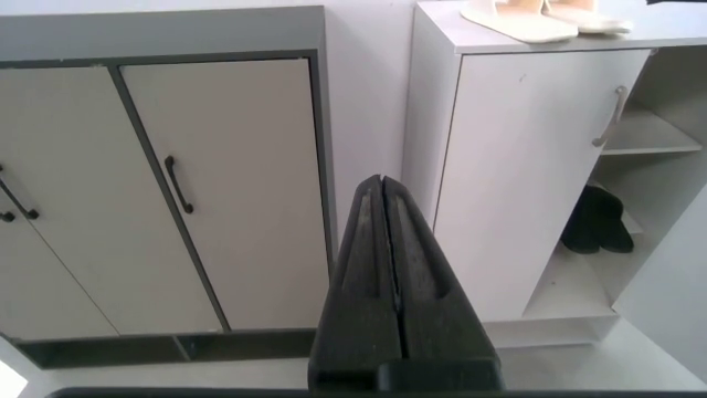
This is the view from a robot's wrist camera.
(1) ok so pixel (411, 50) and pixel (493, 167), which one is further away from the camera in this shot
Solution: Pixel (411, 50).
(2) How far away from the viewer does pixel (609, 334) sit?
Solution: 80.0 centimeters.
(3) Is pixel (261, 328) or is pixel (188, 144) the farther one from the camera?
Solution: Pixel (261, 328).
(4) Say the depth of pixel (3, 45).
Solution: 42.3 centimeters.
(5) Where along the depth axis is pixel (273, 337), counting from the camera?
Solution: 80.6 centimeters.
